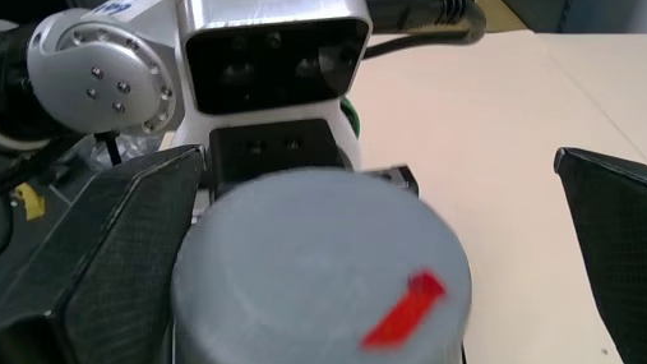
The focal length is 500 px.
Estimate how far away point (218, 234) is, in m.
0.080
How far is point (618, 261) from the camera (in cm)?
7.9
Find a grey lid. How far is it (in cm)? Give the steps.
Position in the image: (297, 262)
Endpoints: (172, 284), (470, 284)
Span in pixels = 470 - 172 = 298 px
True span ≈ 4.5 cm
Depth = focal length × true span / span in pixels = 500 × 4.5 / 298 = 7.6 cm
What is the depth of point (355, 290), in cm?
7.0
